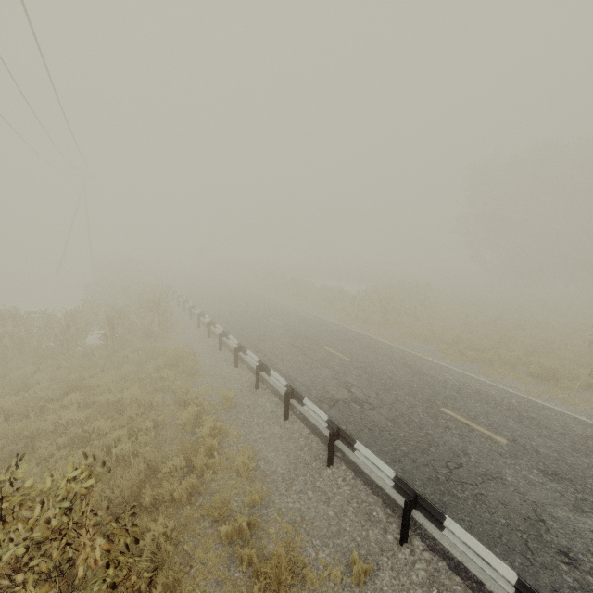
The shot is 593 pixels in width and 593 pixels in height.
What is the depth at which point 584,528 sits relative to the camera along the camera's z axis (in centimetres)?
521

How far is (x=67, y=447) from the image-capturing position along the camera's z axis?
727 cm

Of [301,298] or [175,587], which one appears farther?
[301,298]

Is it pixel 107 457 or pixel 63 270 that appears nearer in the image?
pixel 107 457

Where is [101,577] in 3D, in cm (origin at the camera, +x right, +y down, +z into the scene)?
(-210, 302, 319)

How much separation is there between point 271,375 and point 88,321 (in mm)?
11587

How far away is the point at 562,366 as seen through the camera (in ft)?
42.9

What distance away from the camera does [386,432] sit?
775cm

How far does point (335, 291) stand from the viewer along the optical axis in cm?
2688

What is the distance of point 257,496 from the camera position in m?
5.64

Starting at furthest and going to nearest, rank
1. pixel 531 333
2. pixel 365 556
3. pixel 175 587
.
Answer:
1. pixel 531 333
2. pixel 365 556
3. pixel 175 587

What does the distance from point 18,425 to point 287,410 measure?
688 centimetres

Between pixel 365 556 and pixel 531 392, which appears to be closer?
pixel 365 556

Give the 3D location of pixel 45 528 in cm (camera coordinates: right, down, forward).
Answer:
(-254, 235, 301)

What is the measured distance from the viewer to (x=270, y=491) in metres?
6.05

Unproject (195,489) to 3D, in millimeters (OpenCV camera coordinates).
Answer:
(-2052, 3907, 5996)

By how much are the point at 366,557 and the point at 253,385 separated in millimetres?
6228

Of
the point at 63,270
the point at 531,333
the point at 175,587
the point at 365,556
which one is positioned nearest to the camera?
the point at 175,587
